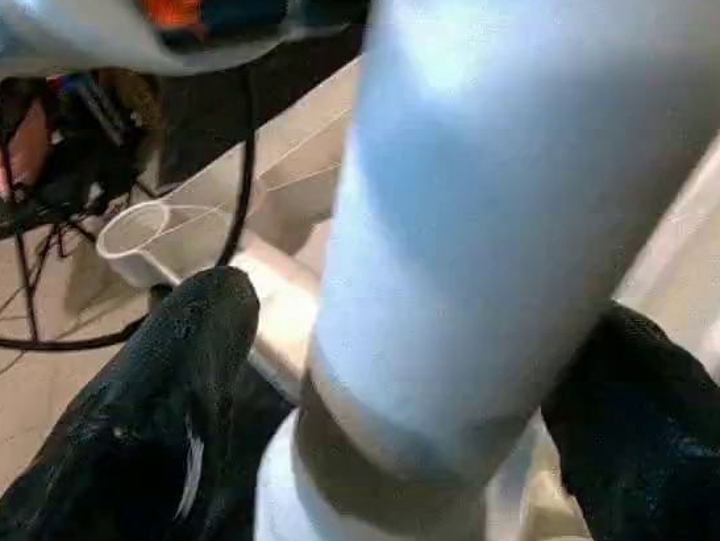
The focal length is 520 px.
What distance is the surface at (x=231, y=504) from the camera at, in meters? Roughly 0.24 m.
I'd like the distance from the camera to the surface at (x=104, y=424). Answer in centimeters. Roughly 6 cm.
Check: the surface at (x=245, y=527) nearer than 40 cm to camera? Yep.
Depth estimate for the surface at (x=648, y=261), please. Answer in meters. Roughly 0.25 m.
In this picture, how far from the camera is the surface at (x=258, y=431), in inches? Roughly 10 in.
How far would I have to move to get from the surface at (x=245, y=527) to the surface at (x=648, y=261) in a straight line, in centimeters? Roughly 22 cm.
